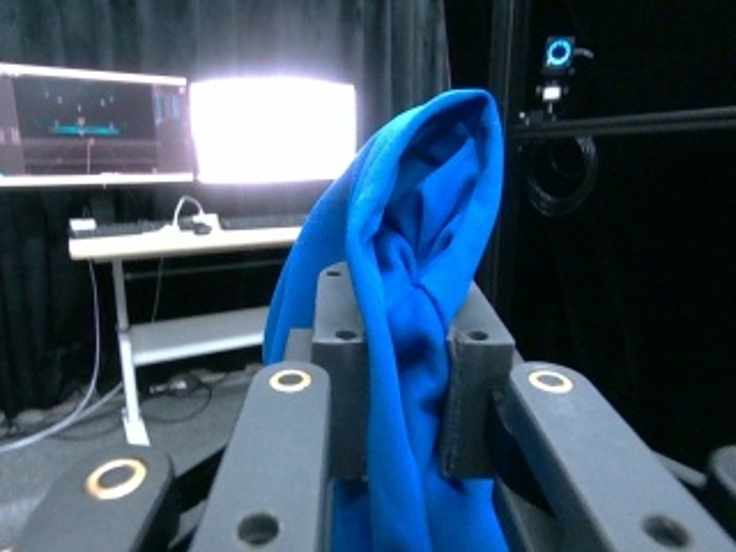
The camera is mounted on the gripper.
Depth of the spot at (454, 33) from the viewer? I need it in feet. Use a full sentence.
Seen from the camera, the spot at (454, 33) lies at a depth of 4.6 ft.
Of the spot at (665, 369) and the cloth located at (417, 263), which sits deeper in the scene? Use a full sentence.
Between the spot at (665, 369) and the cloth located at (417, 263), the object deeper in the scene is the spot at (665, 369).
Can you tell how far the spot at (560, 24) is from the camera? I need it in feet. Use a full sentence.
The spot at (560, 24) lies at roughly 4.4 ft from the camera.
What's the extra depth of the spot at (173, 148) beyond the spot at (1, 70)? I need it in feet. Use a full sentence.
Measured from the camera, the spot at (173, 148) sits behind the spot at (1, 70) by 1.0 ft.
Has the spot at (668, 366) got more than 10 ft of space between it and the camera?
no
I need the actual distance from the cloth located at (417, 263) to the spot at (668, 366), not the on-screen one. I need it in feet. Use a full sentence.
The actual distance between the cloth located at (417, 263) and the spot at (668, 366) is close to 4.5 ft.
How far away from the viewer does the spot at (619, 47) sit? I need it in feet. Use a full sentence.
Looking through the camera, the spot at (619, 47) is about 4.0 ft away.
